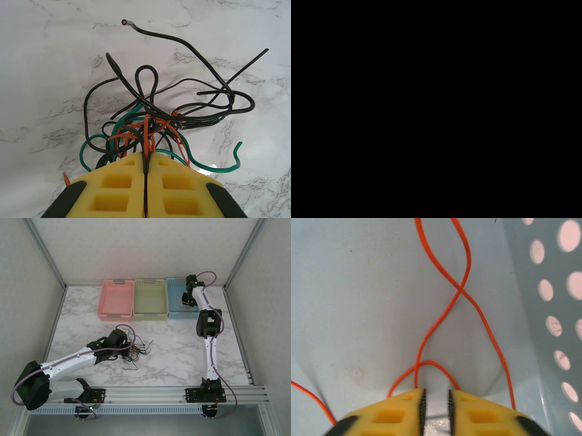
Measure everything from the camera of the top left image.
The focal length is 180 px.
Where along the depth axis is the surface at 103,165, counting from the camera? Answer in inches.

6.4 in

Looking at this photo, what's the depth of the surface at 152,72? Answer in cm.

18.7 cm

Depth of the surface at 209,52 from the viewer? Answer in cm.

20.6 cm

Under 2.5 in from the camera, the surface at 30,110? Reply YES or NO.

NO

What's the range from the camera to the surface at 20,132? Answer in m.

0.154 m

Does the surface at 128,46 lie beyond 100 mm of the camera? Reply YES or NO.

YES

